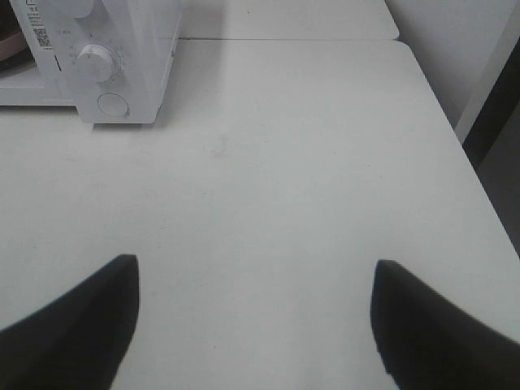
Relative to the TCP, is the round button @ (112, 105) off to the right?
nope
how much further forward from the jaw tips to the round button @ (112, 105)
39.9 cm
